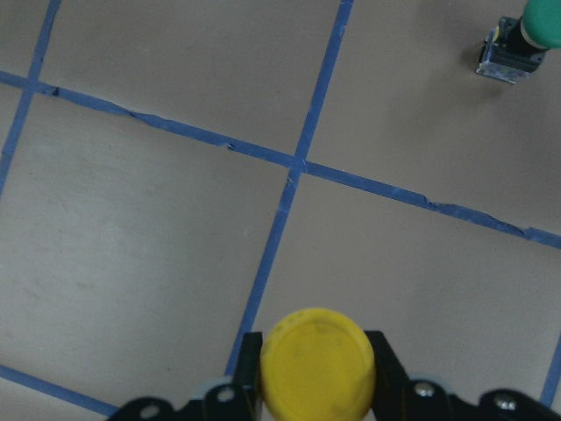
Input: Estimate the distance between the camera and the spot at column 216, row 139. Give it in centimeters.
Output: 33.1 centimeters.
Input: what is distance of the spot at column 188, row 185 to the camera
Give it in centimeters.
Output: 33.2 centimeters.
Input: Estimate the distance between the camera and the spot at column 165, row 310. Give it in centimeters.
Output: 33.1 centimeters.
Input: Checking: how far is the spot at column 493, row 25 from my camera right now (centimeters)?
Output: 31.8 centimeters.
Input: Tell me how far into the scene the spot at column 146, row 176 sits, measured from the camera. Give it in centimeters.
Output: 33.4 centimeters.
Input: Could you work out the distance between the spot at column 73, row 372 and the spot at column 192, row 130 (centimeters)?
Output: 22.4 centimeters.
Input: what depth is the spot at column 73, row 372 at
Give it in centimeters.
Output: 33.5 centimeters.
Input: What's the camera's distance to the spot at column 192, row 130 (centimeters)?
Output: 33.2 centimeters.
